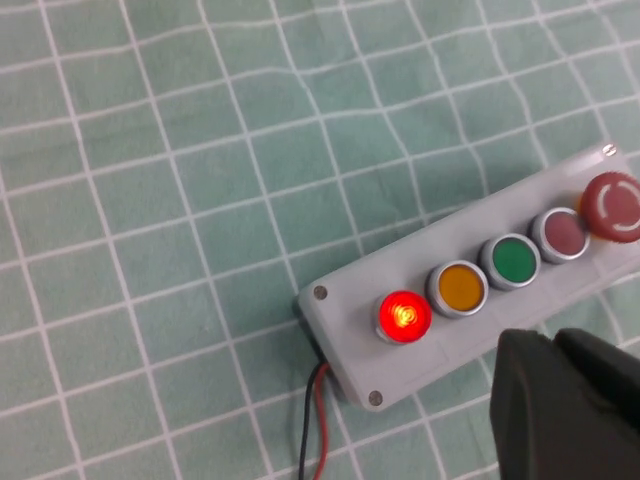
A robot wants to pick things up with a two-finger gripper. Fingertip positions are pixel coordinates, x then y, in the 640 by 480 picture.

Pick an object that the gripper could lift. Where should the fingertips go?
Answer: [[381, 273], [411, 366]]

